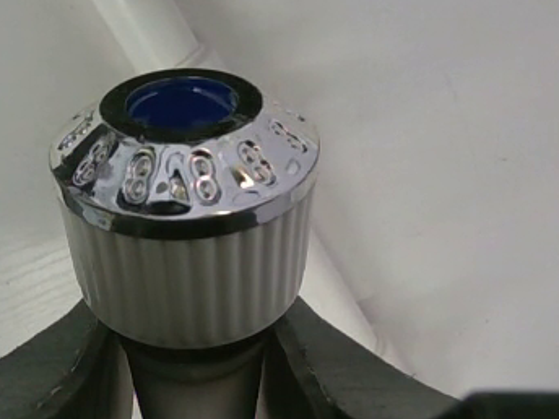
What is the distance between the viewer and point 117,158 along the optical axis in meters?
0.087

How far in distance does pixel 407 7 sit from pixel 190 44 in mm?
113

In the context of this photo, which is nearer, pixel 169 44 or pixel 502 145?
pixel 169 44

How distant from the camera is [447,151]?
318mm

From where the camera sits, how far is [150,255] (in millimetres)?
88

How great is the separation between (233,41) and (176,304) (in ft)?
0.616

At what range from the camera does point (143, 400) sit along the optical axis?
0.110m

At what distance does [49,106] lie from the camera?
23.5 cm

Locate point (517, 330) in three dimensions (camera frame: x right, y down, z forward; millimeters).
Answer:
(128, 65, 362)

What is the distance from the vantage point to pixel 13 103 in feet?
0.752

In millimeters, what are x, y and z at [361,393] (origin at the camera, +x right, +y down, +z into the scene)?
(9, 21, 75)

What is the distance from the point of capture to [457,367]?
349mm

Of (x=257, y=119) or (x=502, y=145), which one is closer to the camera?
(x=257, y=119)

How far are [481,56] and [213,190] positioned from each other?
262 mm

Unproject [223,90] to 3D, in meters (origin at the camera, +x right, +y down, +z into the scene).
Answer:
(-0.009, -0.020, 0.104)

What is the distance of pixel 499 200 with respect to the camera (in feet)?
1.110

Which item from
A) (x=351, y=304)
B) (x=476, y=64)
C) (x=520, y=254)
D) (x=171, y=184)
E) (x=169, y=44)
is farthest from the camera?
(x=520, y=254)

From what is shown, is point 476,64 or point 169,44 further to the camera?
point 476,64

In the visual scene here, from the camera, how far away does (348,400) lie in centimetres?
7.2

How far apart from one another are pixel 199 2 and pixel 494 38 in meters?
0.149

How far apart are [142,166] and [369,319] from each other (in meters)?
0.248

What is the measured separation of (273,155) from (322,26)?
199mm

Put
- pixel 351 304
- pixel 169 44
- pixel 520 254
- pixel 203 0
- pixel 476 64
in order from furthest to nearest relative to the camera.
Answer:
pixel 520 254
pixel 476 64
pixel 351 304
pixel 203 0
pixel 169 44
